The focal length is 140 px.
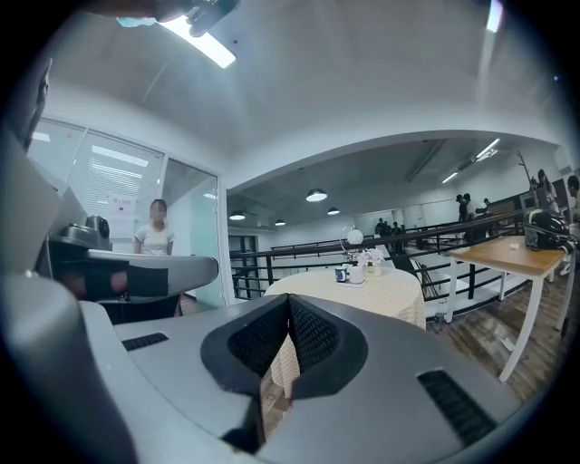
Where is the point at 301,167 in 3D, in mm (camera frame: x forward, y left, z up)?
(1849, -162, 889)

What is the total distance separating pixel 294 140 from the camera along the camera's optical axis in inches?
69.64

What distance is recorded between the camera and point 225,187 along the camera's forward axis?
2183mm

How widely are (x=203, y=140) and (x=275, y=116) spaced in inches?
51.87

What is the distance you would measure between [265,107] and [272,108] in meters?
0.118

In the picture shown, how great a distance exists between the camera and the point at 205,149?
1.928 metres

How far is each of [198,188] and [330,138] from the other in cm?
212.6

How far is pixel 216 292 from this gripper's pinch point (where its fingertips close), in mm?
2374

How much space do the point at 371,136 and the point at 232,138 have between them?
254.1 cm

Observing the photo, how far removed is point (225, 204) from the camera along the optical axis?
2140 mm

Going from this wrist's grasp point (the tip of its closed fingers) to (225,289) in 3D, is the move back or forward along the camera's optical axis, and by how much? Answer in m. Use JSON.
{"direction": "forward", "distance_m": 1.782}

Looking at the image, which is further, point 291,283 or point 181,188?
point 181,188

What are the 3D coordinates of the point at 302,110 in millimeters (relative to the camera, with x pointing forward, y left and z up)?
(1748, -193, 1883)

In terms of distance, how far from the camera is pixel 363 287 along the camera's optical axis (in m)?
0.698

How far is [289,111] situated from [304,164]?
3.441 ft

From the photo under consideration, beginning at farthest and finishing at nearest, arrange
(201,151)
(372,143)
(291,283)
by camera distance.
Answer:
(201,151) > (372,143) > (291,283)

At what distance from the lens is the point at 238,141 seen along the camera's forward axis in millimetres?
2308

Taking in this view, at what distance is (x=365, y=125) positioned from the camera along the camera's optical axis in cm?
133.4

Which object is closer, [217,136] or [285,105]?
[285,105]

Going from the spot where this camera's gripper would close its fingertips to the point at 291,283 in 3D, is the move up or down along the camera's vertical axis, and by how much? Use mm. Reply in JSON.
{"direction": "down", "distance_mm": 356}

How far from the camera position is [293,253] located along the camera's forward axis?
1.714 meters

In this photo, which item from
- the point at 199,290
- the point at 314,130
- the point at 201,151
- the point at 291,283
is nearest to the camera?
the point at 291,283

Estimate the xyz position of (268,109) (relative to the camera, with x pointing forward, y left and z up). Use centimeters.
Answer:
(195.6, 38.0, 214.2)

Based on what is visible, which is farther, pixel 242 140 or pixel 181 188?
pixel 242 140

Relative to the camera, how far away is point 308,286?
0.860 meters

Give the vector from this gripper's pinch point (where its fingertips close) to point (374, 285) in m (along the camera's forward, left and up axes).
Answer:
(0.579, -0.499, -0.276)

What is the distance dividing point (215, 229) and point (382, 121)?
2796 mm
